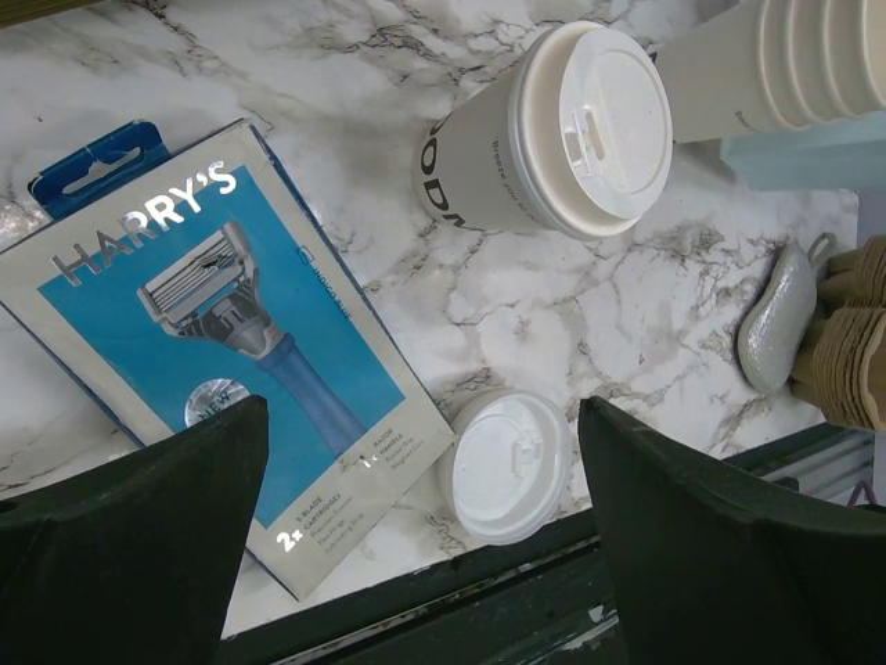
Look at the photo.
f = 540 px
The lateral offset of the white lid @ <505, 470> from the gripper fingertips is 43 millimetres to the right.
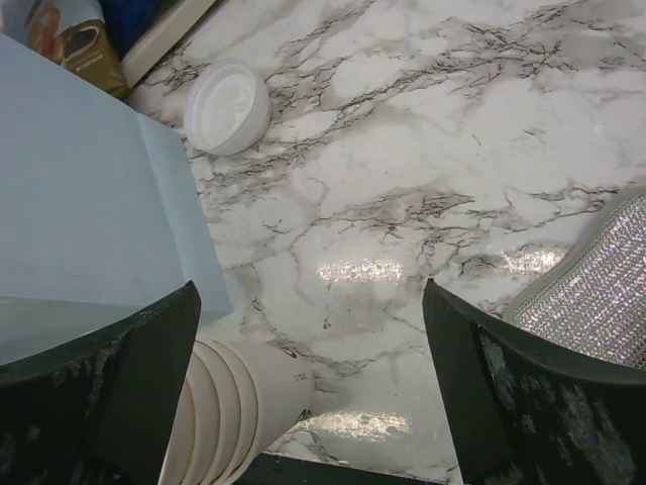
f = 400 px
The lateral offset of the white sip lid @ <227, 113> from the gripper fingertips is 87 millimetres to the left.
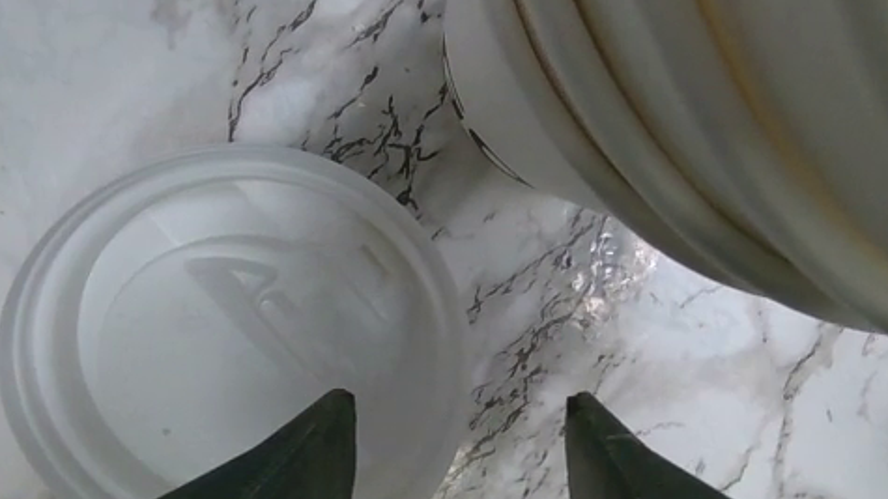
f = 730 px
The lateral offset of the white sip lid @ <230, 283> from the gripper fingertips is 48 millimetres to the left.
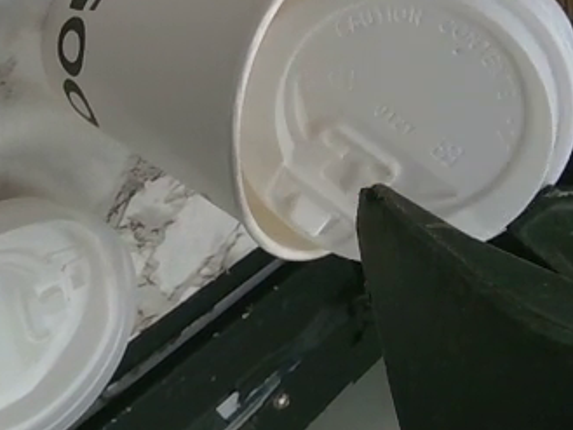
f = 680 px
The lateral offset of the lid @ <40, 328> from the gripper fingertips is 49 millimetres to the left.
